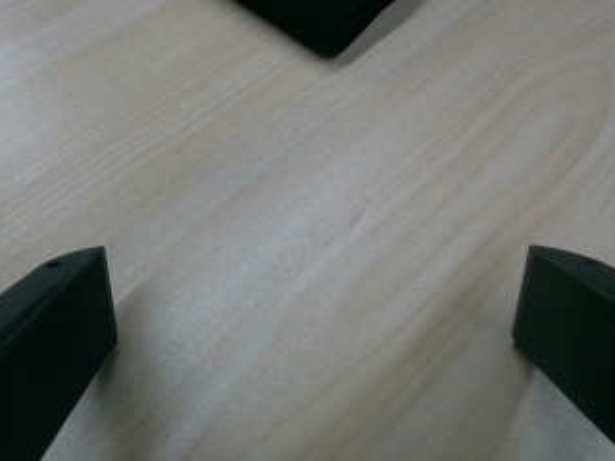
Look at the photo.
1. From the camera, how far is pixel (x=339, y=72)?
approximately 5.7 in
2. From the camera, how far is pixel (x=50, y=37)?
approximately 5.7 in
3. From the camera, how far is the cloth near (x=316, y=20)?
approximately 5.7 in
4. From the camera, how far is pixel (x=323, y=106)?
approximately 5.4 in
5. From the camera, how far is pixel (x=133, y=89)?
approximately 5.3 in
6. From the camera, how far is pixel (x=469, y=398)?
approximately 3.9 in
